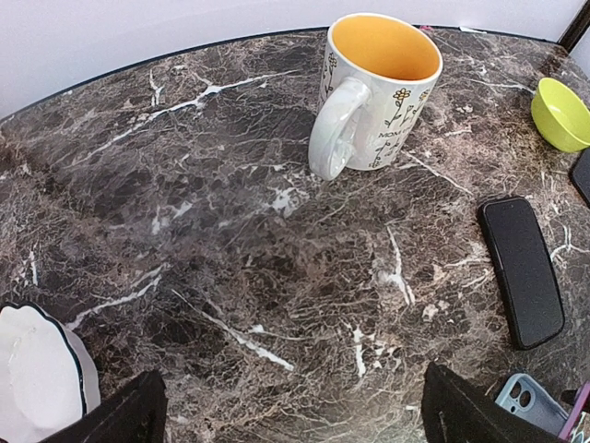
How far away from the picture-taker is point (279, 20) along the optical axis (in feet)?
1.258

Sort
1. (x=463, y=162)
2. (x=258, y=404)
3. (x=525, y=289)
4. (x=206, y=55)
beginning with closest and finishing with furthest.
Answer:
(x=258, y=404), (x=525, y=289), (x=463, y=162), (x=206, y=55)

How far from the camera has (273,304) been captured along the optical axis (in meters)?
0.245

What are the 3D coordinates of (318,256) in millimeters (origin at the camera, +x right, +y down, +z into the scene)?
(26, 28, 261)

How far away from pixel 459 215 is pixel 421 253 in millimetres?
61

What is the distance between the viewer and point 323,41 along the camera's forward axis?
367mm

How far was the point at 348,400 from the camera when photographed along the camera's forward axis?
0.217 m

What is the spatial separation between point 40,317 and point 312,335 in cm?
22.3

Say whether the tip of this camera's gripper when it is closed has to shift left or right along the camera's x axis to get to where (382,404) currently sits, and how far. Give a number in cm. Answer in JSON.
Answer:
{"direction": "right", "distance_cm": 7.2}

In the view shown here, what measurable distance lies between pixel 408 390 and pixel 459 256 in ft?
0.422

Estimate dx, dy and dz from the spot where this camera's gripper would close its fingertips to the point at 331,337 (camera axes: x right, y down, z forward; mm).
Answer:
(32, 36, 143)

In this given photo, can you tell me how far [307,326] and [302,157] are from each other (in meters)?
0.154

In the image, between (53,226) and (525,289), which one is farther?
(53,226)

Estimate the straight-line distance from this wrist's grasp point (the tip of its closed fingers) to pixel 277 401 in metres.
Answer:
0.149

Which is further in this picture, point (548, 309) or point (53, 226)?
point (53, 226)

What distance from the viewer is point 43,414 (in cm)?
16.5

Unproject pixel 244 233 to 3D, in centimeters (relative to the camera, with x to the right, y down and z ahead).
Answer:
(-3.6, 0.9, 26.7)

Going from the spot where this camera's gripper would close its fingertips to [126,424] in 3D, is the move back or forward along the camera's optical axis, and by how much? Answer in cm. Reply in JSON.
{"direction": "back", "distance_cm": 2.6}

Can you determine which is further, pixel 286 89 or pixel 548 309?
pixel 286 89

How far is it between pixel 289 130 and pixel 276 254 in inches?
5.04

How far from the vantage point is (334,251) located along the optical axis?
26.3cm

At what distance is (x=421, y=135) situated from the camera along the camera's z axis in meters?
0.312

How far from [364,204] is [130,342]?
23.7 centimetres

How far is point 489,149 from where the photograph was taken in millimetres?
310

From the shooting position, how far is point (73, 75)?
35.1 cm

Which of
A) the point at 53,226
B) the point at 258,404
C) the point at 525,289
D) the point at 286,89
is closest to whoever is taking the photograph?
the point at 258,404

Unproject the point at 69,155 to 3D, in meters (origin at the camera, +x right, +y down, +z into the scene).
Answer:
(-0.250, -0.077, 0.298)
